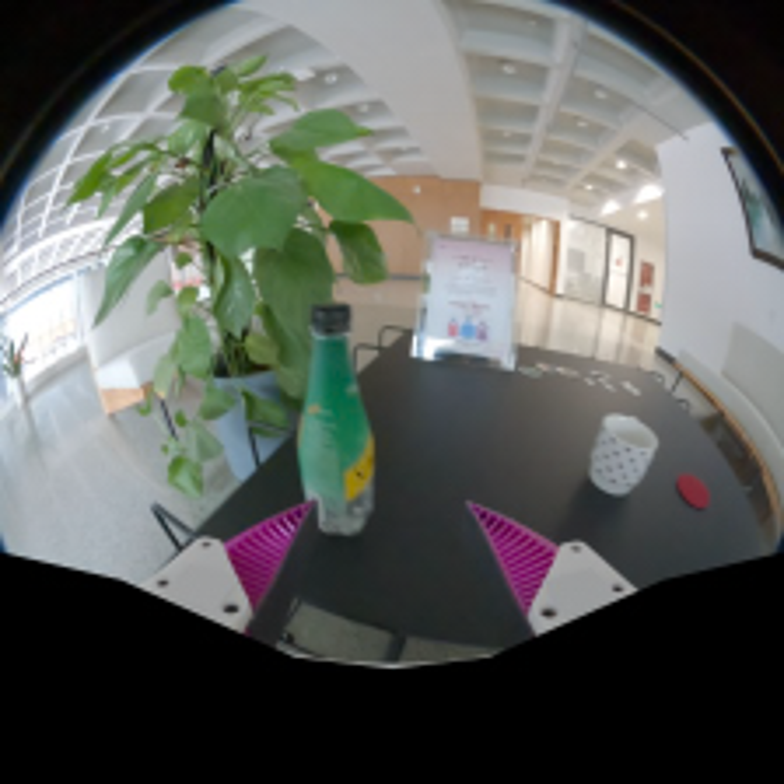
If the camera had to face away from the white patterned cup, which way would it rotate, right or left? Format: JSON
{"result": "left"}
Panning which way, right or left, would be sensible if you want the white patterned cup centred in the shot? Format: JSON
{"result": "right"}
